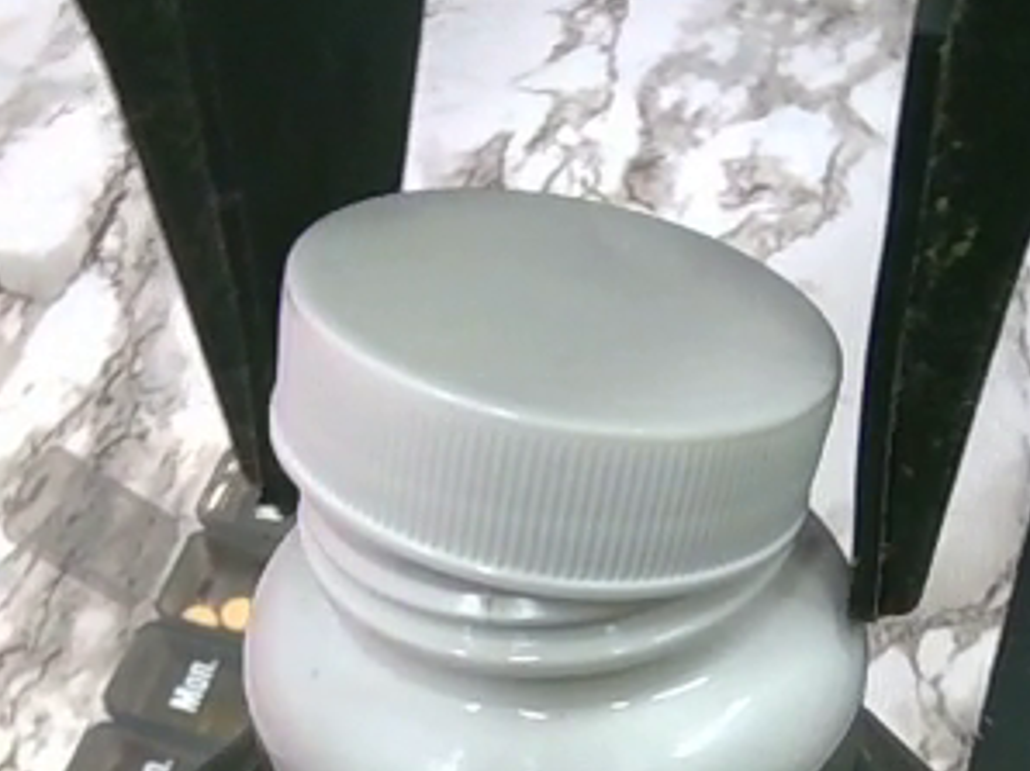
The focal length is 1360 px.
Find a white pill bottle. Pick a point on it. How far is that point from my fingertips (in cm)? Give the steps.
Where the fingertips would meet: pixel (580, 730), depth ~ 14.9 cm
White pill bottle: pixel (554, 655), depth ~ 8.9 cm
Ahead = object depth - fingertip depth = 8.9 - 14.9 = -6.0 cm
Right of the fingertips ~ 0.1 cm
Down from the fingertips ~ -1.2 cm
Distance = sqrt(ahead**2 + right**2 + down**2) = sqrt((-6.0)**2 + 0.1**2 + (-1.2)**2) = 6.1 cm
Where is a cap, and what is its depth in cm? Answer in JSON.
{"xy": [547, 395], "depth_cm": 8.0}
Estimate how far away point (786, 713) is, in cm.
9.7
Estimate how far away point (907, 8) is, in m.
0.531
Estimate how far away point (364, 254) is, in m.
0.091
